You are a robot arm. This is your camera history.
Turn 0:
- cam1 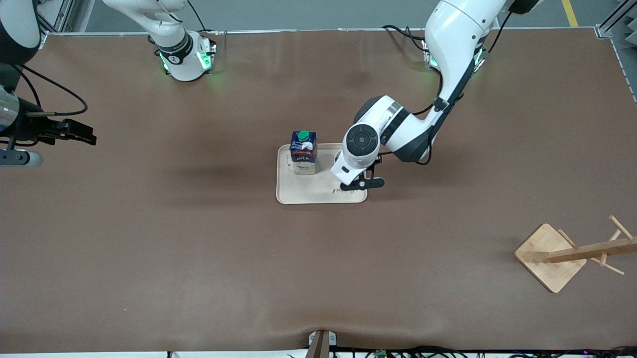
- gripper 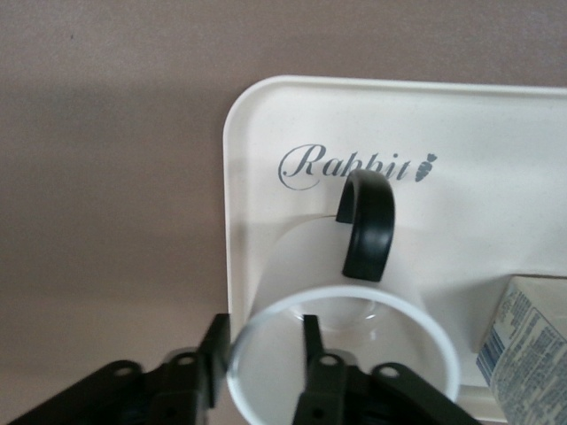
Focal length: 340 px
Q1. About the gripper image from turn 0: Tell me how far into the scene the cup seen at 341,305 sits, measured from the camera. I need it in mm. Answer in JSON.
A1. {"estimate_mm": 222}

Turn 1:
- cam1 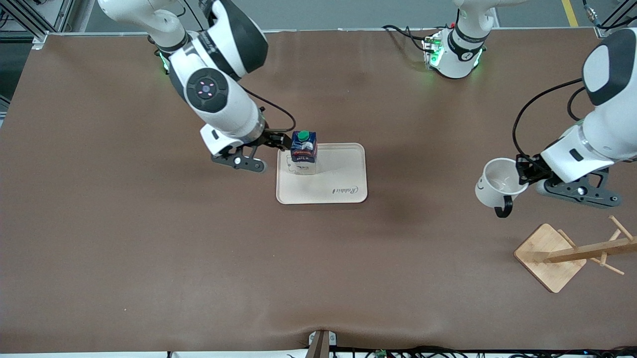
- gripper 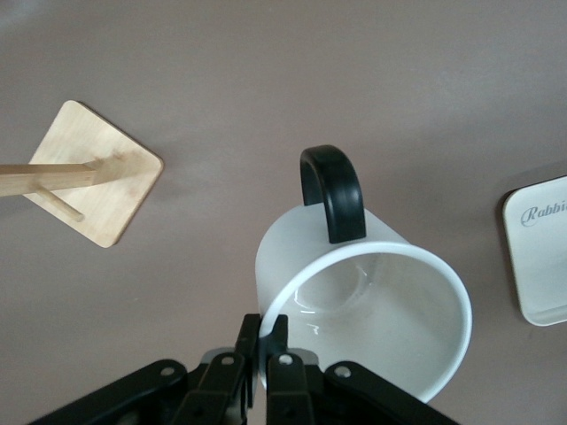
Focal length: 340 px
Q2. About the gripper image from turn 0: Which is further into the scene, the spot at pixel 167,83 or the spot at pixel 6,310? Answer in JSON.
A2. {"estimate": "spot at pixel 6,310"}

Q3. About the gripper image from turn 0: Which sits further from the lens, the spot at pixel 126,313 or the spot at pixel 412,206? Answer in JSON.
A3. {"estimate": "spot at pixel 126,313"}

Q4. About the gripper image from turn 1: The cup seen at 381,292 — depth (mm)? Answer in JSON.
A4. {"estimate_mm": 213}

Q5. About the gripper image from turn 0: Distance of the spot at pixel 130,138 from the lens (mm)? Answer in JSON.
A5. {"estimate_mm": 202}

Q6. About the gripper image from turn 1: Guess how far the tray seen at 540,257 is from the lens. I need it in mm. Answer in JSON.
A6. {"estimate_mm": 518}

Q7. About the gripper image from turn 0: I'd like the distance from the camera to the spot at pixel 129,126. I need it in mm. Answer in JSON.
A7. {"estimate_mm": 199}

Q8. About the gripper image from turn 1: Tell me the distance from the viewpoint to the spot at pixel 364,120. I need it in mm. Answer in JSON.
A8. {"estimate_mm": 492}

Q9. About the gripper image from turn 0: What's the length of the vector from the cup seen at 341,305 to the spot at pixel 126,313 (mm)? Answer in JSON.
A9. {"estimate_mm": 157}

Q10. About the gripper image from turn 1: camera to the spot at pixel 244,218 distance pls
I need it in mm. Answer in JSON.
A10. {"estimate_mm": 514}

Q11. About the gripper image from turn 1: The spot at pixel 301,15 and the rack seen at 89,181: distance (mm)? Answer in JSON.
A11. {"estimate_mm": 378}

